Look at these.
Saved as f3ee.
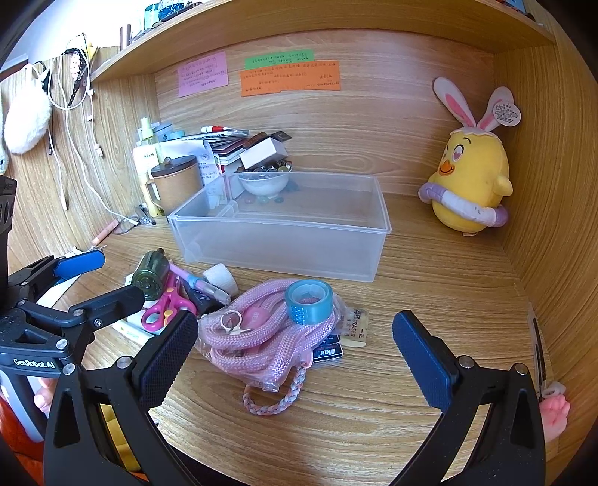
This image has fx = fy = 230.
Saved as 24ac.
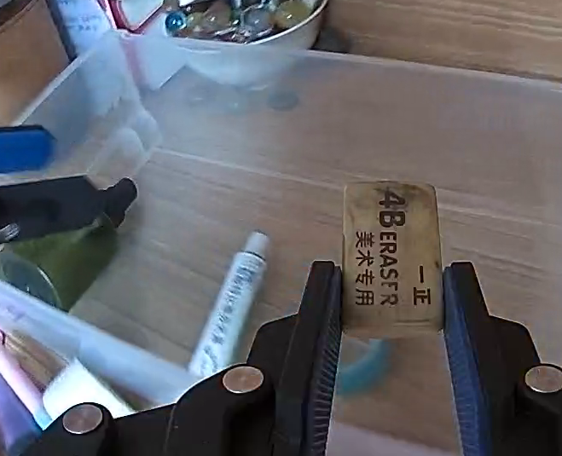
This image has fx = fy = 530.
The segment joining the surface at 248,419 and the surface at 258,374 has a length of 8mm.
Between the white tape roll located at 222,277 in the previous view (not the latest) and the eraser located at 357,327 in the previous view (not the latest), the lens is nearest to the eraser.
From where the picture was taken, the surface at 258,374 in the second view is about 83mm away.
